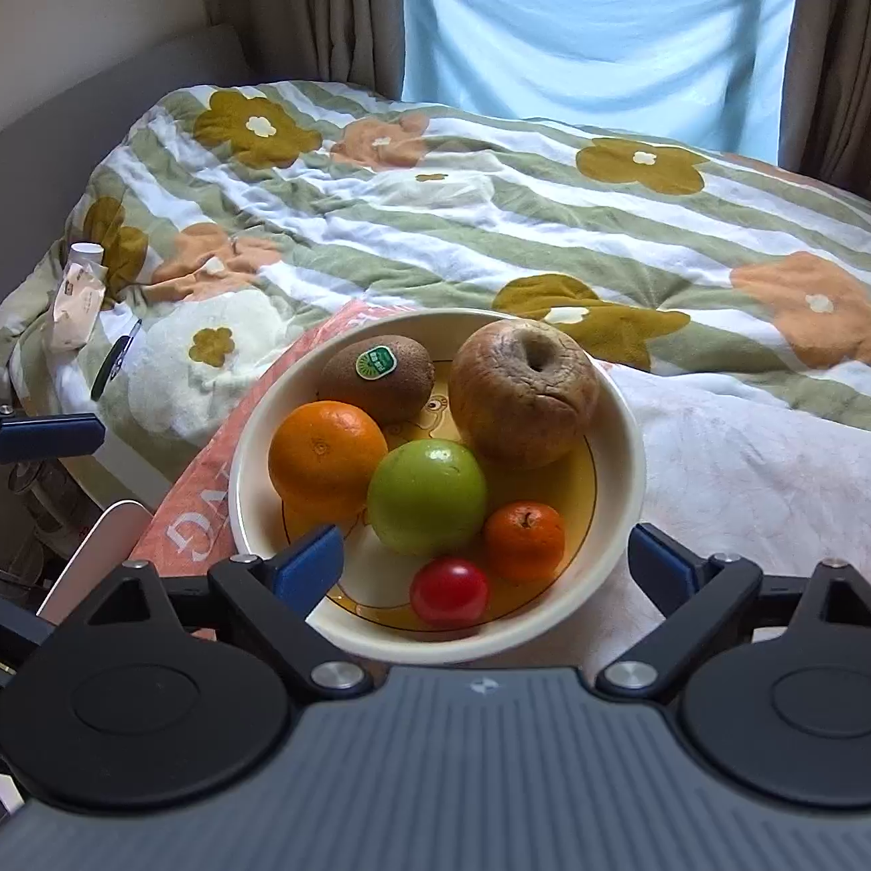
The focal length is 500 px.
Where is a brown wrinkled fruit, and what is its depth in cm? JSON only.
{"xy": [522, 382], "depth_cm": 21.4}
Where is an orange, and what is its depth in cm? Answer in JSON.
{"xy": [325, 451], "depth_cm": 21.3}
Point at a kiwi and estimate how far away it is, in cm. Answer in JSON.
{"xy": [392, 397], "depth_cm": 25.9}
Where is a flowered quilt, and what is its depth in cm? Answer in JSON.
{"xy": [242, 213], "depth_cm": 84.4}
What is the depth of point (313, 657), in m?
0.061
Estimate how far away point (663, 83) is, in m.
1.107
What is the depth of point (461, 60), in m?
1.233
